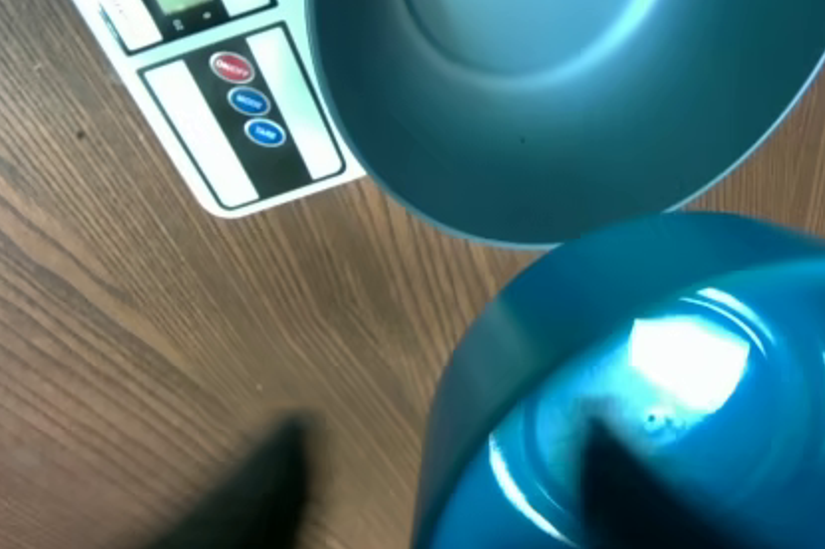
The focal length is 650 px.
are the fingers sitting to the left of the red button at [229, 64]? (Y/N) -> N
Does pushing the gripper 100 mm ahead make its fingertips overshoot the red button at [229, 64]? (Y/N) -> N
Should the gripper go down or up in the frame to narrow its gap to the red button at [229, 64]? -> up
